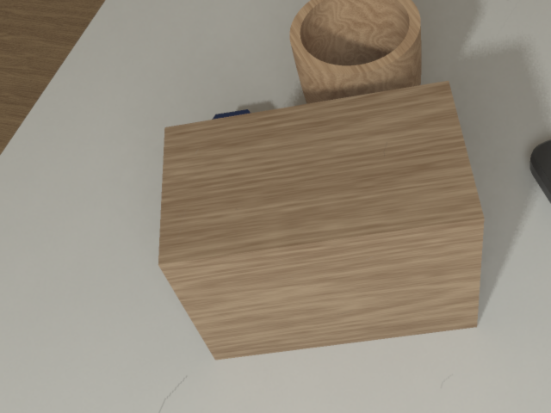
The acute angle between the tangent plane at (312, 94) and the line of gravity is 2°.
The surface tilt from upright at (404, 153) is 90°.
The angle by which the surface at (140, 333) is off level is 0°.
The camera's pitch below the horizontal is 53°.
